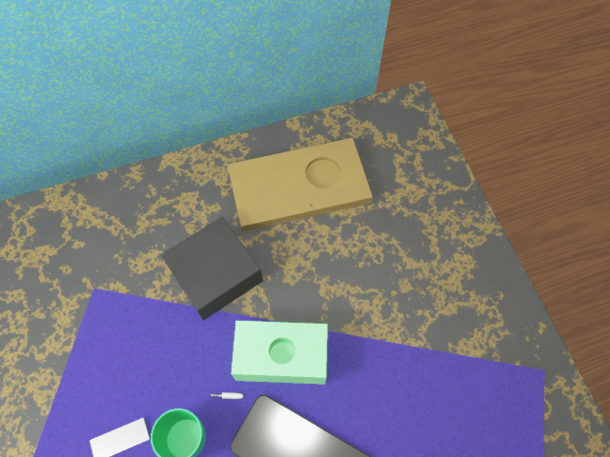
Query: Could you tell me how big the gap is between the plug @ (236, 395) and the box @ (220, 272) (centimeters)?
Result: 9.4 centimeters
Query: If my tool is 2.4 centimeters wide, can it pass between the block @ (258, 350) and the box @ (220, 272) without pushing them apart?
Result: Yes
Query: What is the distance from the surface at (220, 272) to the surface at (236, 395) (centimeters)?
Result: 15.2 centimeters
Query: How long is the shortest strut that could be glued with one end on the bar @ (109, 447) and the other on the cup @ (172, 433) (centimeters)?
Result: 1.7 centimeters
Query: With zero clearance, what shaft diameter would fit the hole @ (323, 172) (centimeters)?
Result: 5.1 centimeters
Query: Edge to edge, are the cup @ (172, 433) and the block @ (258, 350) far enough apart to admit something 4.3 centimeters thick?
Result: Yes
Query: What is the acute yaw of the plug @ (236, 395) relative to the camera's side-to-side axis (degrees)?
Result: 2 deg
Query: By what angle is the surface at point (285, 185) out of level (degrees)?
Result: 0 deg
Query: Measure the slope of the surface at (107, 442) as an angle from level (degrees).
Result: 0 deg
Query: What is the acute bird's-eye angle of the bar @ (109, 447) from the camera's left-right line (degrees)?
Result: 23 deg
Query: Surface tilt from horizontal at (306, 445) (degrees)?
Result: 0 deg
